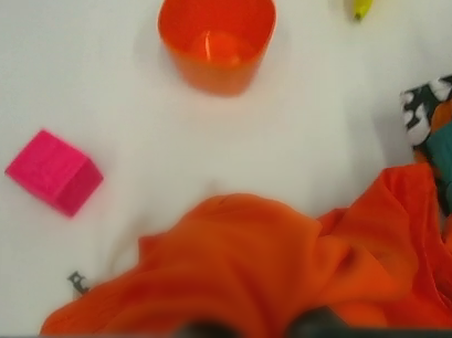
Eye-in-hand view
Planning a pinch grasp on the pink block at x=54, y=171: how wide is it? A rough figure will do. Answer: 73 mm.
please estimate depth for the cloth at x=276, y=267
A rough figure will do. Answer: 112 mm.
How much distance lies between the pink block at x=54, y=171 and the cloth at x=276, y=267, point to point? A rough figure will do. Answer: 334 mm.
